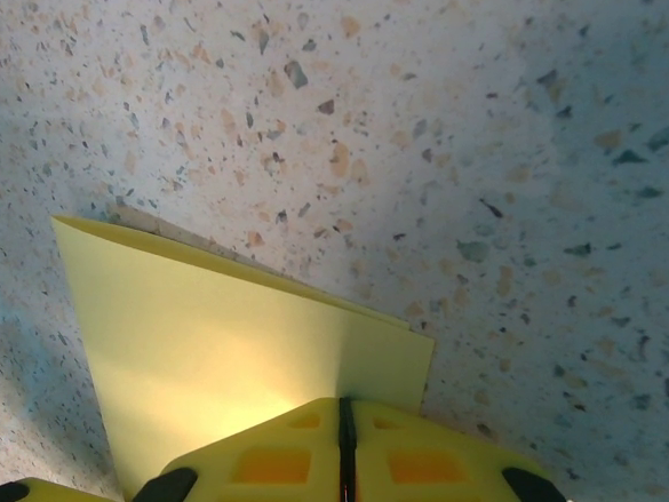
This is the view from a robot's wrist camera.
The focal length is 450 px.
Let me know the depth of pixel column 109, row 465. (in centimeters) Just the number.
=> 16.0
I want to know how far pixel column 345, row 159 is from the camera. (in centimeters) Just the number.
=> 7.4
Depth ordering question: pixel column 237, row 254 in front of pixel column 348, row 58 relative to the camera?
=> no
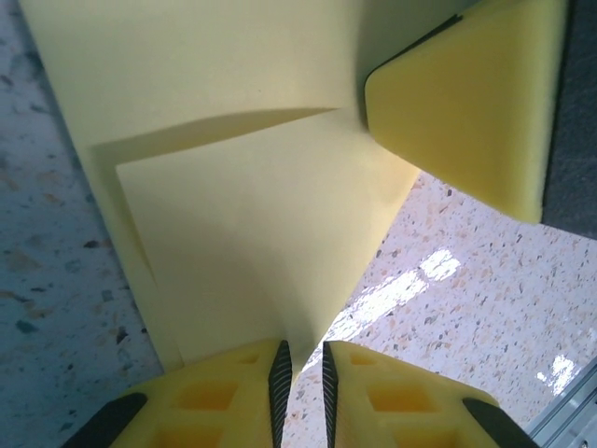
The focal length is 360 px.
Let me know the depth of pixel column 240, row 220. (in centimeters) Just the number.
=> 7.5
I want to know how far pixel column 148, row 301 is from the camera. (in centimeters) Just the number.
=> 7.1
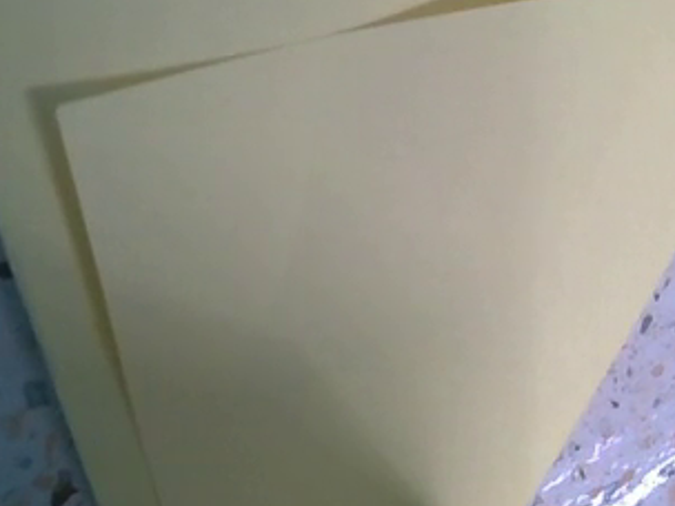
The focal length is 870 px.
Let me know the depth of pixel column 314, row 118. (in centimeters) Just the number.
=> 7.3
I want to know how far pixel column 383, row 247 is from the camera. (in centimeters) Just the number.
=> 8.0
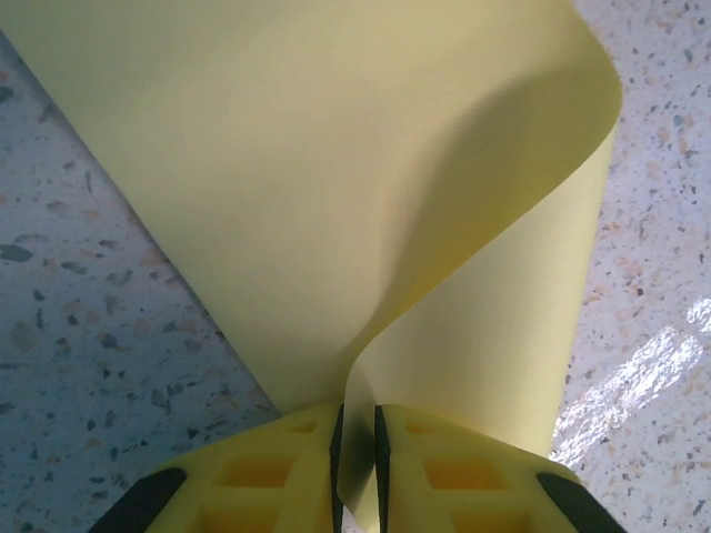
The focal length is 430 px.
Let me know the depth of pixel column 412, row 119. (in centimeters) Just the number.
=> 8.9
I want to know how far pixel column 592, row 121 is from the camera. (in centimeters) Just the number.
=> 10.1
